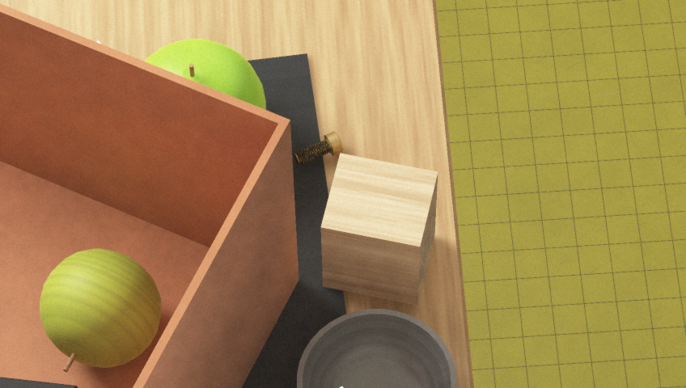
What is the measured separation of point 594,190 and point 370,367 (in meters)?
1.081

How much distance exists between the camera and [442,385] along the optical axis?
133.3 centimetres

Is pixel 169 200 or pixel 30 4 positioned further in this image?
pixel 30 4

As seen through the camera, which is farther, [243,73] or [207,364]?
[243,73]

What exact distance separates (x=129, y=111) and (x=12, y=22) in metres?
0.075

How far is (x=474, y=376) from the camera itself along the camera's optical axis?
2317mm

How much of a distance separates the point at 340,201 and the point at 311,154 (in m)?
0.087

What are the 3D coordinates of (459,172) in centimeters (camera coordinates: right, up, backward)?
(10.9, 2.0, -241.7)

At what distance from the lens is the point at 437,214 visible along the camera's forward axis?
1.403 m

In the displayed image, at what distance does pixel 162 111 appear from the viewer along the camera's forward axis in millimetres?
1277

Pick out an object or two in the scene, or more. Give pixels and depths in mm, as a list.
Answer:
- bolt [319,149]: 1410 mm

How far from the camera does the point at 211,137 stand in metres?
1.276

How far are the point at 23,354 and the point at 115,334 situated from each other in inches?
2.89

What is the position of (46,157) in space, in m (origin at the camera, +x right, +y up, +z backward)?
(-0.159, 0.020, -1.384)

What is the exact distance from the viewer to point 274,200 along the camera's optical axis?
4.152 feet

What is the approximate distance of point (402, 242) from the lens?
131.6 cm

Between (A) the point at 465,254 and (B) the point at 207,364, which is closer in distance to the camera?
(B) the point at 207,364

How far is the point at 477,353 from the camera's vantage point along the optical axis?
2.328 metres
